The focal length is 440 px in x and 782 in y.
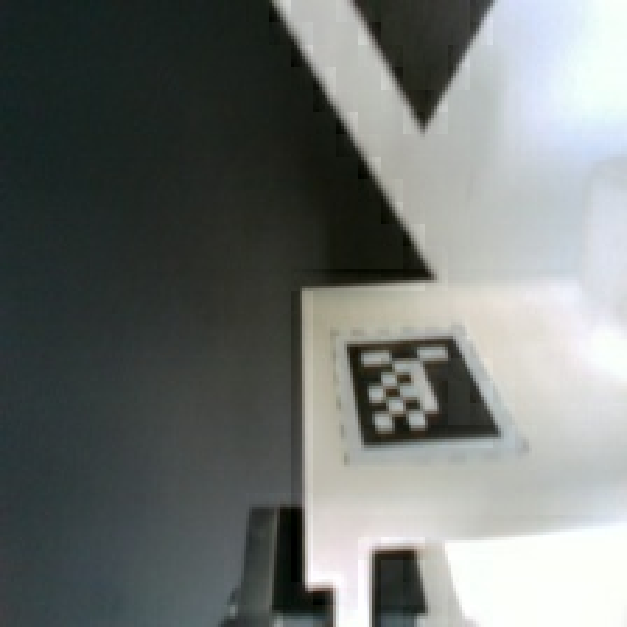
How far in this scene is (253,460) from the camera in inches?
4.60

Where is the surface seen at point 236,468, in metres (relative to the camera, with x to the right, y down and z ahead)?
(-0.022, 0.024, 0.117)

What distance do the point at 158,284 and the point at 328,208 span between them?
0.042 m

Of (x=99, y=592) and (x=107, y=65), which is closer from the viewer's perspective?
(x=107, y=65)

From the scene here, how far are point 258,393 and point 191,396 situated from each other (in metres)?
0.017

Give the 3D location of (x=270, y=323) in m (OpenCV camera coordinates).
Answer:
(-0.012, 0.002, 0.109)

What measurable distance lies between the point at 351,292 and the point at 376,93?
2.7 centimetres

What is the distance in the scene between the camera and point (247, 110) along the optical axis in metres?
0.099

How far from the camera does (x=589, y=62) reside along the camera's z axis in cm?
9.9

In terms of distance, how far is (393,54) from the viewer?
0.098 meters

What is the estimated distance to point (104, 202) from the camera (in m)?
0.102

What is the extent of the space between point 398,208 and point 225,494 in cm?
6.2

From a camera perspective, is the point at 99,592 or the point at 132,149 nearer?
the point at 132,149

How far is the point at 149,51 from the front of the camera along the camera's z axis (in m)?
0.096

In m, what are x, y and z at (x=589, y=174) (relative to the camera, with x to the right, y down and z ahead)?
(0.064, -0.018, 0.104)

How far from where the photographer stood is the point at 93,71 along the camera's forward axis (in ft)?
0.318

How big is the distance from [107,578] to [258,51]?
9.0 centimetres

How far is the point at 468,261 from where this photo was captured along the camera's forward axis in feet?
0.353

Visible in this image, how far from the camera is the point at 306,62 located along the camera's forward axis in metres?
0.098

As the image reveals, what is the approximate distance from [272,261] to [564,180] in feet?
0.228
